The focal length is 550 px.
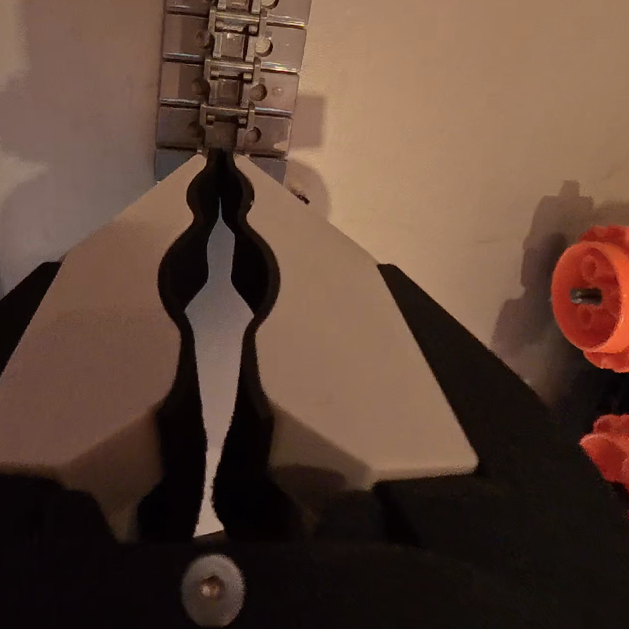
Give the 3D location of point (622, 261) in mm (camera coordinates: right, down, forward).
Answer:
(77, -16, 158)

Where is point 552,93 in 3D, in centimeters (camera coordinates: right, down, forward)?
(6.7, -6.5, 16.2)

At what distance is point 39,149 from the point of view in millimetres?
141

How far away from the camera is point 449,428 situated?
0.249 feet

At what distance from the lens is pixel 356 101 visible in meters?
0.152

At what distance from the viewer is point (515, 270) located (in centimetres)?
19.2

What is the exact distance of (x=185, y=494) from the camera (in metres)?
0.215

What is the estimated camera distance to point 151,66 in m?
0.136

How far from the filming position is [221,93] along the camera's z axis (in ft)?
0.465

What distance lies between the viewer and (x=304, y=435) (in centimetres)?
7.2

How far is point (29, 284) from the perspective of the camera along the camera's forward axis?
0.084 metres
